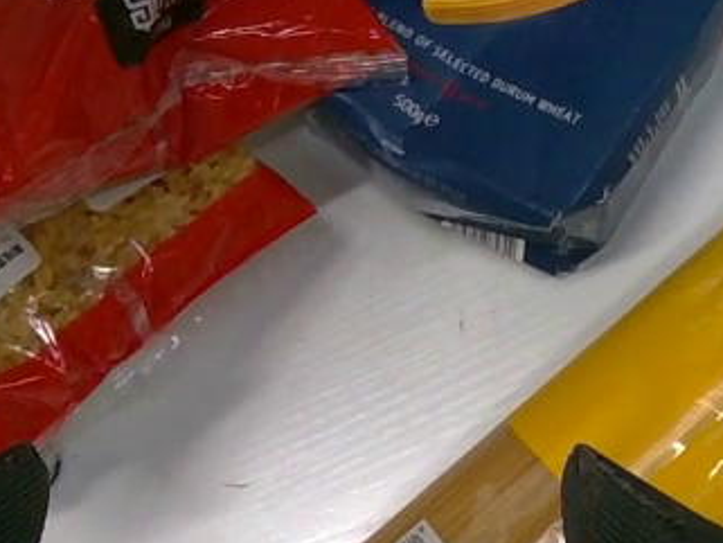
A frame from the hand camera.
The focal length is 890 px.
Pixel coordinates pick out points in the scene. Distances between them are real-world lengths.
As the crow flies, the spot at 469,465 to the spot at 503,210 is 0.095 meters.
From where the picture was taken, the spot at 469,465 is about 0.326 meters away.
Measured in 3D, the distance from the spot at 672,282 to the spot at 564,260 is 0.042 meters.
Measured from the camera, the spot at 390,397 is 0.363 meters away.
Ranking the spot at 503,210 and the spot at 217,341 by depth, the farther comes out as the spot at 217,341.
The range from the camera to the spot at 514,408 is 0.348 meters.
The range from the camera to the spot at 672,282 is 0.328 meters.
Measured from the camera, the spot at 564,260 is 0.349 meters away.
